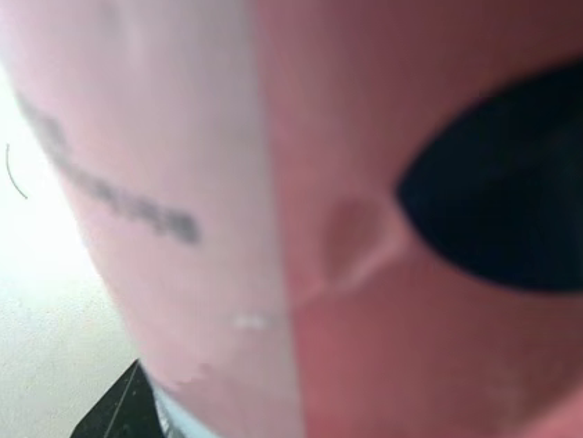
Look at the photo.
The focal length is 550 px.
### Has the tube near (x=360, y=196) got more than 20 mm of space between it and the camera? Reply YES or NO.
YES

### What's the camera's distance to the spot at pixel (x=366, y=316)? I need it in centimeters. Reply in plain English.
The estimated depth of the spot at pixel (x=366, y=316) from the camera is 4.8 cm.

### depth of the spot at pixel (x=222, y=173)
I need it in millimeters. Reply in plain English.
The estimated depth of the spot at pixel (x=222, y=173) from the camera is 47 mm.

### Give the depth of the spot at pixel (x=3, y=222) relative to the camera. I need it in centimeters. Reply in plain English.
The camera is separated from the spot at pixel (x=3, y=222) by 12.5 cm.

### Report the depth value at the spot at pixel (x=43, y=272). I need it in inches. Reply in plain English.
From the lens, the spot at pixel (x=43, y=272) is about 4.7 in away.

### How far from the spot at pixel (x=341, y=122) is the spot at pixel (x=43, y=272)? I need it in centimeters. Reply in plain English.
The distance of the spot at pixel (x=43, y=272) from the spot at pixel (x=341, y=122) is about 9.7 cm.

